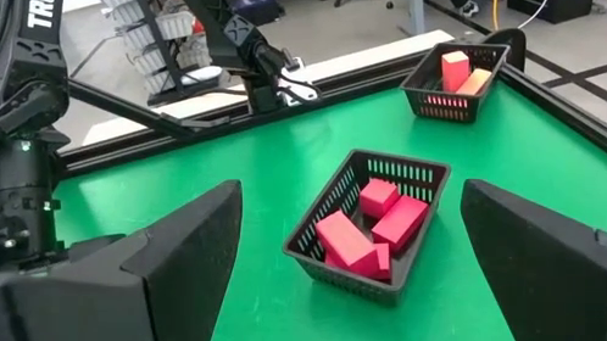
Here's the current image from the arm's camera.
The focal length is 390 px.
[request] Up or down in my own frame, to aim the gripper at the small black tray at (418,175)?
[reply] It's down.
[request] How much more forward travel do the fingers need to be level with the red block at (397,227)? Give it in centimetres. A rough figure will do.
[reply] Roughly 23 cm ahead of the tips.
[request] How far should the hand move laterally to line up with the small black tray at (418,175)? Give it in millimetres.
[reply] 98 mm to the right, approximately.
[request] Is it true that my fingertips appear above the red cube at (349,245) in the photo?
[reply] Yes.
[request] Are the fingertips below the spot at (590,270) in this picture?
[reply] No.
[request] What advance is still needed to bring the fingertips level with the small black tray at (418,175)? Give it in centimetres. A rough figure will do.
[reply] Roughly 27 cm ahead of the tips.
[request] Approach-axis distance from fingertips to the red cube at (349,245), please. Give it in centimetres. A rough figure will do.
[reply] About 19 cm.
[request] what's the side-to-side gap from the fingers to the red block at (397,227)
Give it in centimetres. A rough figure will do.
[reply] Estimate: 7 cm to the right.
